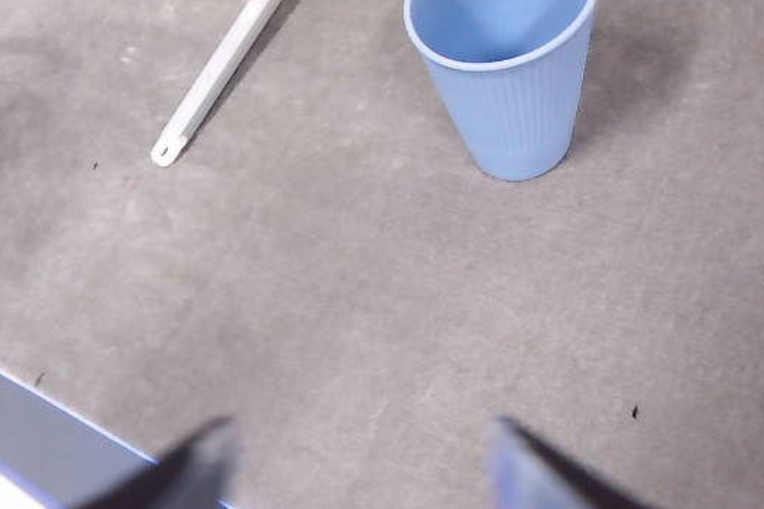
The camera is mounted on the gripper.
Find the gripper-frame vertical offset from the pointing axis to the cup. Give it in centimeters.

8.3 up

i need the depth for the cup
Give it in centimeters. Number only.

33.9

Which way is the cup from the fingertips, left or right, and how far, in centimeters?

6.9 right

